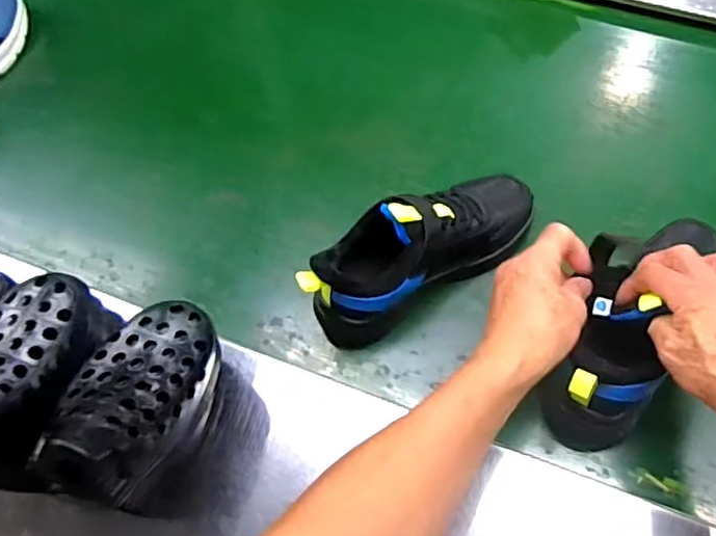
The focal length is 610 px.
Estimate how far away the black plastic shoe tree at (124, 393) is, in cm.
41.5
